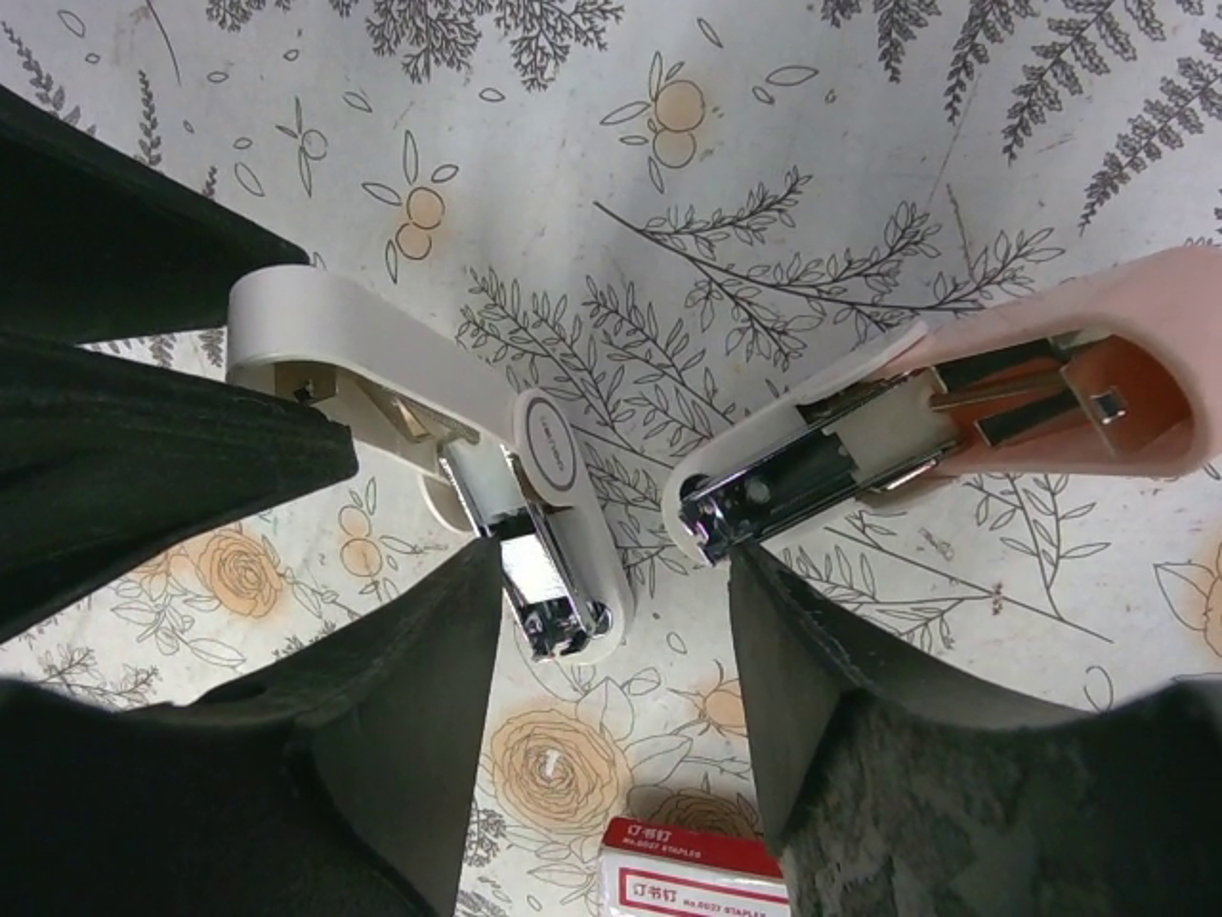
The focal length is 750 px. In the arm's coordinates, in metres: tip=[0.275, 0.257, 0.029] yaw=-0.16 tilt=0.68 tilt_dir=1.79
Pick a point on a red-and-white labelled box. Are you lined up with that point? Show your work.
Red-and-white labelled box: at (659, 870)
Going straight down, the gripper lands at: (647, 521)
Error right in the image ≈ 0.008 m
Error up in the image ≈ -0.079 m
Image right, in the arm's axes = (cos(yaw), sin(yaw)) = (cos(-0.16), sin(-0.16)) = (0.987, -0.159)
Image up, in the arm's axes = (-sin(yaw), cos(yaw)) = (0.159, 0.987)
Move = error right × image right + error up × image up = 0.008 × (0.987, -0.159) + (-0.079) × (0.159, 0.987) = (-0.005, -0.079) m
New position = tip + move = (0.275, 0.257) + (-0.005, -0.079) = (0.270, 0.178) m
Distance to move = √((-0.005)² + (-0.079)²) = 0.079 m
Lined up (within 0.02 m)? 0.079 ≥ 0.02, so no
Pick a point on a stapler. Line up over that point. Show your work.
Stapler: at (499, 463)
Going straight down, the gripper lands at: (647, 521)
Error right in the image ≈ -0.026 m
Error up in the image ≈ 0.017 m
Image right, in the arm's axes = (cos(yaw), sin(yaw)) = (cos(-0.16), sin(-0.16)) = (0.987, -0.159)
Image up, in the arm's axes = (-sin(yaw), cos(yaw)) = (0.159, 0.987)
Move = error right × image right + error up × image up = -0.026 × (0.987, -0.159) + 0.017 × (0.159, 0.987) = (-0.023, 0.021) m
New position = tip + move = (0.275, 0.257) + (-0.023, 0.021) = (0.252, 0.278) m
Distance to move = √((-0.023)² + 0.021²) = 0.031 m
Lined up before moving (within 0.02 m)? 0.031 ≥ 0.02, so no
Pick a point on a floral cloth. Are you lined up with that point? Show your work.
Floral cloth: at (659, 209)
Going straight down, the gripper lands at: (647, 521)
Error right in the image ≈ 0.003 m
Error up in the image ≈ 0.068 m
Image right, in the arm's axes = (cos(yaw), sin(yaw)) = (cos(-0.16), sin(-0.16)) = (0.987, -0.159)
Image up, in the arm's axes = (-sin(yaw), cos(yaw)) = (0.159, 0.987)
Move = error right × image right + error up × image up = 0.003 × (0.987, -0.159) + 0.068 × (0.159, 0.987) = (0.014, 0.067) m
New position = tip + move = (0.275, 0.257) + (0.014, 0.067) = (0.289, 0.324) m
Distance to move = √(0.014² + 0.067²) = 0.068 m
Lined up (within 0.02 m)? 0.068 ≥ 0.02, so no
